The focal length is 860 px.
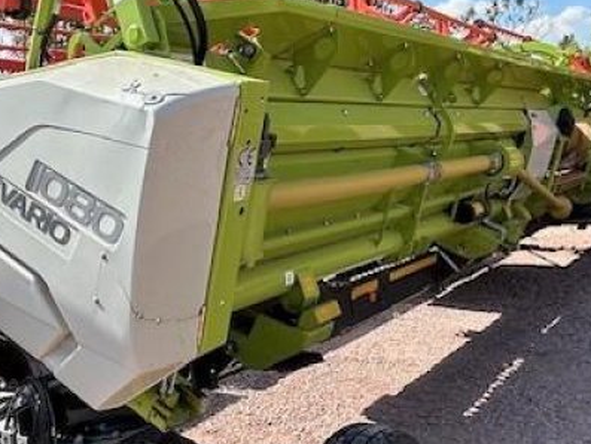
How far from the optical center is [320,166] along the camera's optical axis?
2.93 metres

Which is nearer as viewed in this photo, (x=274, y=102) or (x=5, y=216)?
(x=5, y=216)

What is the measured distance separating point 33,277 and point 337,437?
94cm

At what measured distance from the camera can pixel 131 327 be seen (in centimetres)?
188

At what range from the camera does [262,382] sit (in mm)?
4606

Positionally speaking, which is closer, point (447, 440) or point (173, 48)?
point (173, 48)

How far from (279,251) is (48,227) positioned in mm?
983

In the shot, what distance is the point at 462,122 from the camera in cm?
398

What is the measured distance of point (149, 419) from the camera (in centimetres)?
232

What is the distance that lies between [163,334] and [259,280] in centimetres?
69

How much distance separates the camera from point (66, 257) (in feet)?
6.32

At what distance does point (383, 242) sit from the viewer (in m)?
3.55

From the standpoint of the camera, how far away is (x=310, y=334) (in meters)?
2.93

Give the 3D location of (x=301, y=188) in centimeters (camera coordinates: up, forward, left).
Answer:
(10, 265, -2)

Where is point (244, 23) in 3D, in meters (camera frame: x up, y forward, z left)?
(0.58, 2.48, 0.15)

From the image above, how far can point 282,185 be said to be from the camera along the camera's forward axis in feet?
8.42

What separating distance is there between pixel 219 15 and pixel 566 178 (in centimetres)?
493

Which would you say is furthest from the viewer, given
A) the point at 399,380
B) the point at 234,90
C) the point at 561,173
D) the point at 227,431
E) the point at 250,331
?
the point at 561,173

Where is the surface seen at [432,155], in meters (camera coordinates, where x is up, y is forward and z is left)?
(0.29, 3.75, -0.59)

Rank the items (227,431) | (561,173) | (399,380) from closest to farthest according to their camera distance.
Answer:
(227,431) → (399,380) → (561,173)

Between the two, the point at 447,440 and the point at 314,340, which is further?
the point at 447,440

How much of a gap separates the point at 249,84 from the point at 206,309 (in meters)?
0.56

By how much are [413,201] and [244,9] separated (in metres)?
1.53
